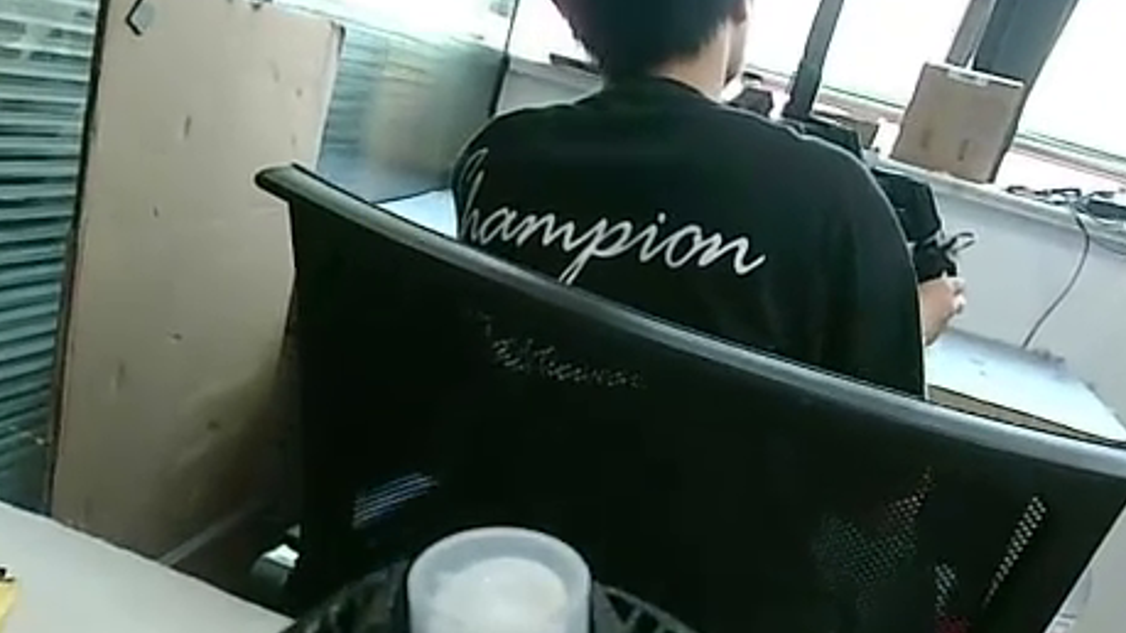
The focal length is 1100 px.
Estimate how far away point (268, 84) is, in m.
1.555
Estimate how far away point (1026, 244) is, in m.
2.057
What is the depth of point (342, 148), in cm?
188.1
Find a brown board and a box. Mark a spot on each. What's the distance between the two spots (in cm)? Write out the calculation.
Brown board: at (209, 79), depth ≈ 143.8 cm
Box: at (960, 116), depth ≈ 198.0 cm
Offset across the image ≈ 118.1 cm
Depth offset = 198.0 − 143.8 = 54.2 cm
Distance = √(offset across the image² + depth offset²) = √(118.1² + 54.2²) = 129.9 cm
